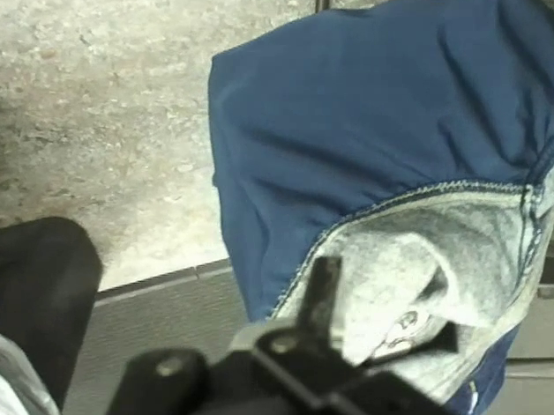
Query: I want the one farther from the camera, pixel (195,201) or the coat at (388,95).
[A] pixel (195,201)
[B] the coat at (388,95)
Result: [A] pixel (195,201)
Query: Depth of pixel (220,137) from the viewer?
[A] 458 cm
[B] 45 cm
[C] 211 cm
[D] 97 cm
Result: [B] 45 cm
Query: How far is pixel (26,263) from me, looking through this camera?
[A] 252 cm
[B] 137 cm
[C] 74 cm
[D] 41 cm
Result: [B] 137 cm
